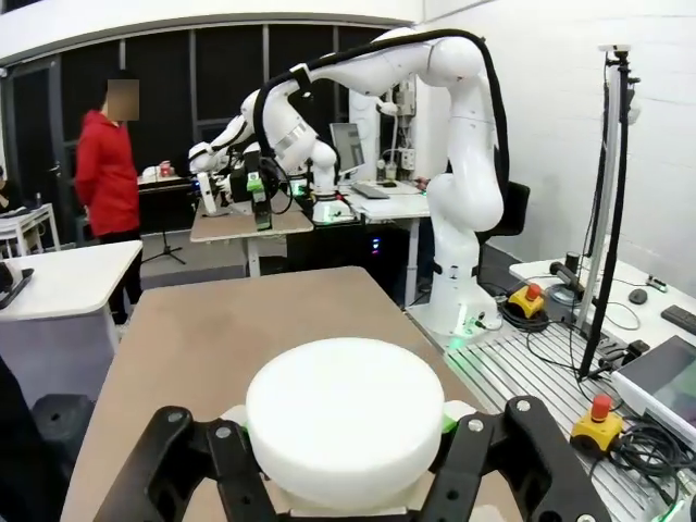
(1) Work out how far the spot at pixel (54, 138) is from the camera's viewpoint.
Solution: 13 feet
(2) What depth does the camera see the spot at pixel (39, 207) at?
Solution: 11 feet
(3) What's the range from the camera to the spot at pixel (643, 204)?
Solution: 7 feet
